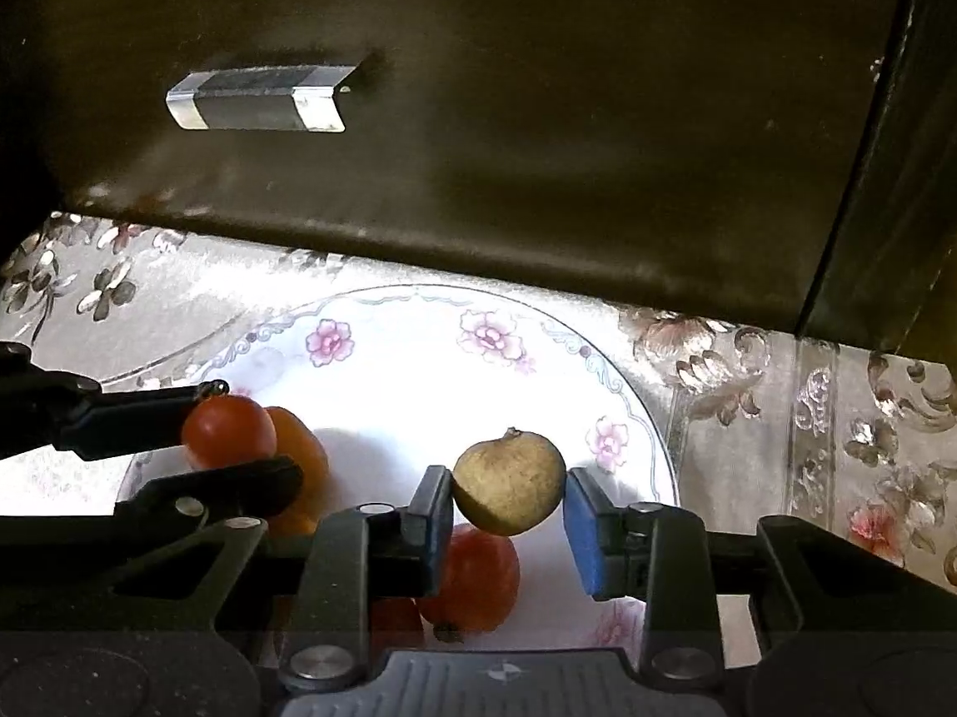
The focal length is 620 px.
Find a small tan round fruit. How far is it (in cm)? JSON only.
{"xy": [510, 480], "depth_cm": 13.0}
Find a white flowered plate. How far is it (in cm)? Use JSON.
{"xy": [400, 378], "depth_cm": 22.7}
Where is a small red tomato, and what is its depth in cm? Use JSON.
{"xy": [228, 430], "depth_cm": 15.6}
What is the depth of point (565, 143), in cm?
20.7
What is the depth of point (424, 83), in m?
0.206
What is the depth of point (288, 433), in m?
0.185
